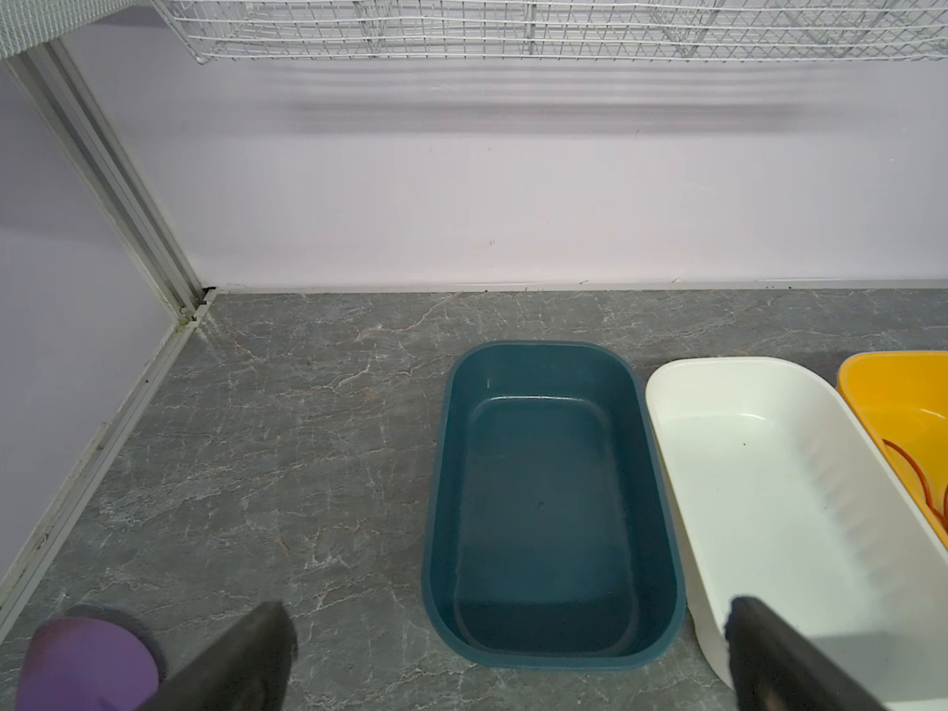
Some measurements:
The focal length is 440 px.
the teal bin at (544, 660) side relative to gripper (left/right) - right
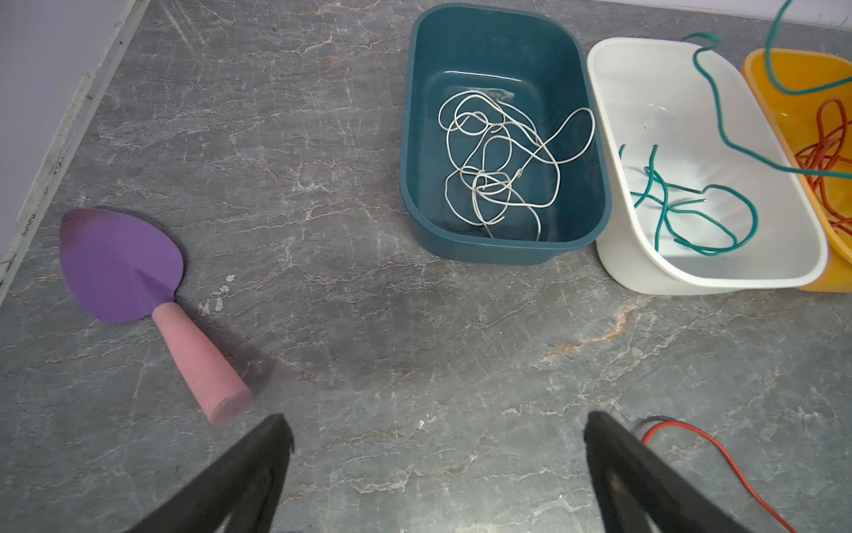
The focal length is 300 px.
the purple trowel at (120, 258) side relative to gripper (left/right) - left
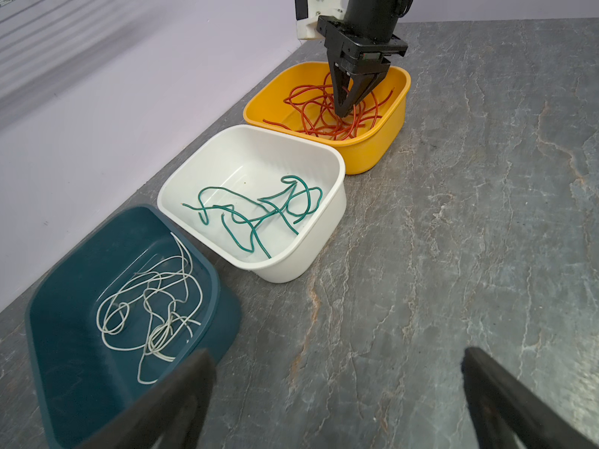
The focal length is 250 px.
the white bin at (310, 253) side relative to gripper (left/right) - left
